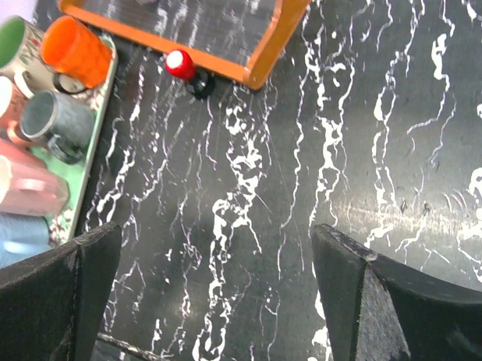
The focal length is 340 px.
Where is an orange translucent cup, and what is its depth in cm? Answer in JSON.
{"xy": [76, 54], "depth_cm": 52.8}
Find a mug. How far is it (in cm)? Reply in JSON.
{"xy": [3, 238], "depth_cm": 50.1}
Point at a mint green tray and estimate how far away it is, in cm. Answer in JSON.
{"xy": [74, 173], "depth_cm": 57.8}
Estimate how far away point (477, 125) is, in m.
0.34
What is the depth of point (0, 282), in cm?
8.0
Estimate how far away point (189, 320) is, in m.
0.43
